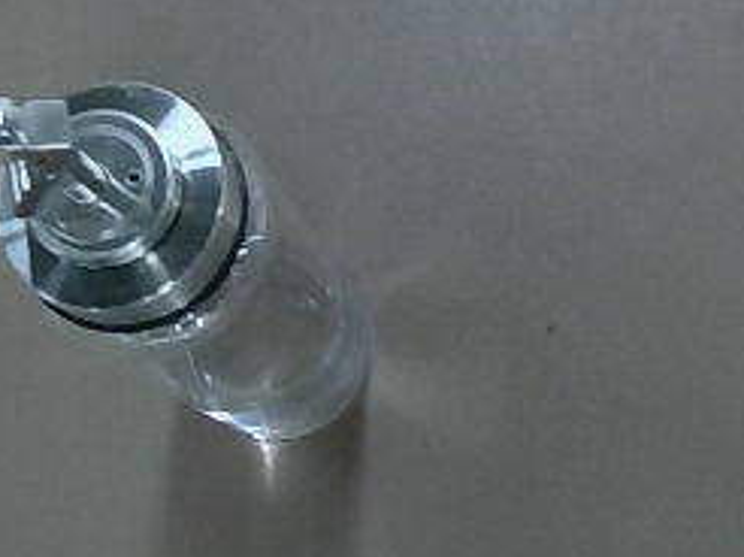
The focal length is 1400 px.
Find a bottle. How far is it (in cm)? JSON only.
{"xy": [143, 222], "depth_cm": 28.7}
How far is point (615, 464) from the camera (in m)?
0.420
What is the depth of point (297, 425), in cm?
42.9
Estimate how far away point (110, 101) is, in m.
0.295
